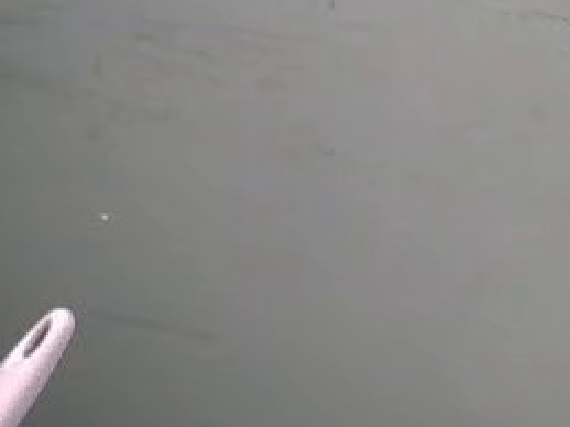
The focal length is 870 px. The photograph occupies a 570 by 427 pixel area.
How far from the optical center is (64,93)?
2.524 ft

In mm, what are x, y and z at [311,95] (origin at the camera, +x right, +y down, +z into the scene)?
(22, -94, 703)

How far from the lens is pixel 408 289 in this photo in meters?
0.712

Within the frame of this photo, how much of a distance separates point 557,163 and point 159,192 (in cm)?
33.5

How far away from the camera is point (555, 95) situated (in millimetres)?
644

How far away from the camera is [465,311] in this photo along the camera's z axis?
70.1cm

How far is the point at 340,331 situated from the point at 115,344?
21.4 cm

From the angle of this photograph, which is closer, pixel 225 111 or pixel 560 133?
pixel 560 133

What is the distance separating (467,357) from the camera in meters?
0.709

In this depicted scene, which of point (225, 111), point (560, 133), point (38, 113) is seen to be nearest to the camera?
point (560, 133)

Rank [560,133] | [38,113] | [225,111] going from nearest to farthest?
[560,133], [225,111], [38,113]

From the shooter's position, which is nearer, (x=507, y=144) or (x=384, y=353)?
(x=507, y=144)

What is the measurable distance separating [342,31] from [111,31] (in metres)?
0.197

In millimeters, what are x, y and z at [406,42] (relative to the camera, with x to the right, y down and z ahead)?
(94, -131, 670)

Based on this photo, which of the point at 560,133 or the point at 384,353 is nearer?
the point at 560,133

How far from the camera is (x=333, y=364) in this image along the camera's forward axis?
747 millimetres

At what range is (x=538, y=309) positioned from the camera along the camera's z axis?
0.682 metres

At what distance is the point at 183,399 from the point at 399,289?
0.233m

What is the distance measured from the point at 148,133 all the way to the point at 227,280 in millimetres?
142

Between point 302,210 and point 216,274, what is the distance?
9.9 cm

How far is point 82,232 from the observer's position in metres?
0.793

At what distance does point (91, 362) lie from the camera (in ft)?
2.691

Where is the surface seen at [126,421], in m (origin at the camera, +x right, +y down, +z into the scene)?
(-0.148, 0.196, 0.822)
